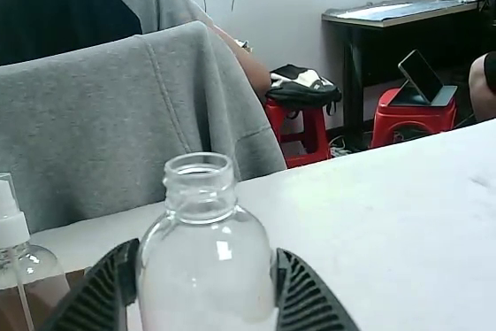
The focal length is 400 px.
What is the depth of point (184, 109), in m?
0.49
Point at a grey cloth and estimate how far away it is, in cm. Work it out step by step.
Location: (84, 124)
Endpoints: (69, 53), (108, 213)
Size in pixels = √((108 - 69)² + (213 - 53)²) = 165 px
Physical size ≈ 19.4 cm
Depth = focal length · physical size / size in pixels = 400 · 19.4 / 165 = 47.0 cm
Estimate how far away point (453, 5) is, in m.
1.80
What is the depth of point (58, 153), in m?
0.47
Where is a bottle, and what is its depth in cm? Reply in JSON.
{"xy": [204, 274], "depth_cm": 11.7}
